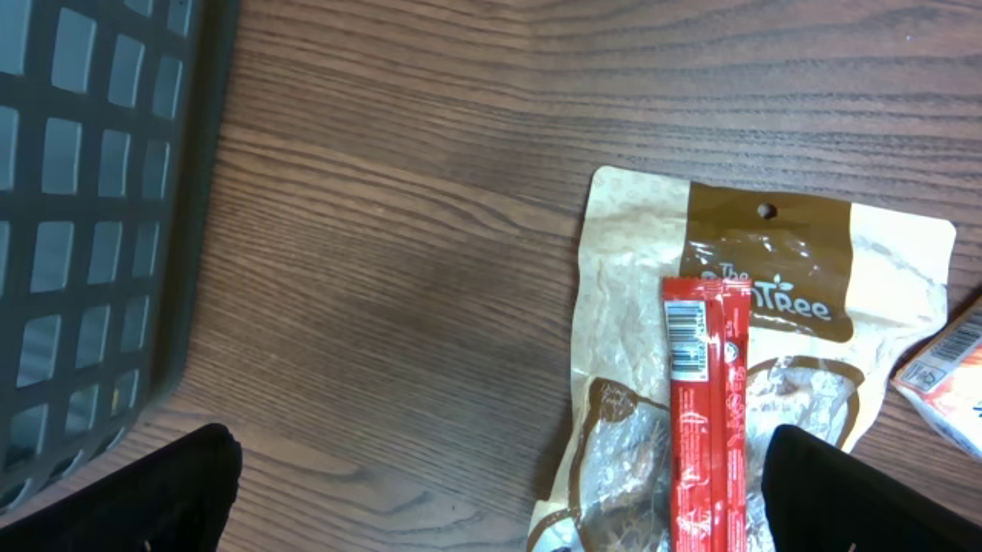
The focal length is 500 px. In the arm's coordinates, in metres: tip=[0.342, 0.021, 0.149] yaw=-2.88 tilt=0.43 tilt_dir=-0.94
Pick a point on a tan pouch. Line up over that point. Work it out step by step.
Tan pouch: at (844, 261)
Going straight down, the gripper lands at: (542, 327)
Error right in the image: about 0.128 m
Error up in the image: about 0.035 m
Image right, in the arm's axes = (cos(yaw), sin(yaw)) = (cos(-2.88), sin(-2.88)) = (-0.966, -0.259)
Image up, in the arm's axes = (-sin(yaw), cos(yaw)) = (0.259, -0.966)
Move = error right * image right + error up * image up = 0.128 * (-0.966, -0.259) + 0.035 * (0.259, -0.966) = (-0.115, -0.067) m
Goal = tip + move = (0.342, 0.021) + (-0.115, -0.067) = (0.227, -0.046) m
Length of the move = sqrt((-0.115)^2 + (-0.067)^2) = 0.133 m
Lined up already (within 0.02 m)? 0.133 >= 0.02, so no
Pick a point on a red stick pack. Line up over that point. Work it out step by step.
Red stick pack: at (708, 304)
Going straight down, the gripper lands at: (542, 327)
Error right in the image: about 0.069 m
Error up in the image: about 0.017 m
Image right, in the arm's axes = (cos(yaw), sin(yaw)) = (cos(-2.88), sin(-2.88)) = (-0.966, -0.259)
Image up, in the arm's axes = (-sin(yaw), cos(yaw)) = (0.259, -0.966)
Move = error right * image right + error up * image up = 0.069 * (-0.966, -0.259) + 0.017 * (0.259, -0.966) = (-0.062, -0.034) m
Goal = tip + move = (0.342, 0.021) + (-0.062, -0.034) = (0.280, -0.013) m
Length of the move = sqrt((-0.062)^2 + (-0.034)^2) = 0.071 m
Lined up already (within 0.02 m)? 0.071 >= 0.02, so no
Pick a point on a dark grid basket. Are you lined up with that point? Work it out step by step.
Dark grid basket: at (114, 68)
Going straight down, the gripper lands at: (542, 327)
Error right in the image: about -0.158 m
Error up in the image: about 0.106 m
Image right, in the arm's axes = (cos(yaw), sin(yaw)) = (cos(-2.88), sin(-2.88)) = (-0.966, -0.259)
Image up, in the arm's axes = (-sin(yaw), cos(yaw)) = (0.259, -0.966)
Move = error right * image right + error up * image up = -0.158 * (-0.966, -0.259) + 0.106 * (0.259, -0.966) = (0.180, -0.061) m
Goal = tip + move = (0.342, 0.021) + (0.180, -0.061) = (0.522, -0.040) m
Length of the move = sqrt(0.180^2 + (-0.061)^2) = 0.190 m
Lined up (within 0.02 m)? 0.190 >= 0.02, so no
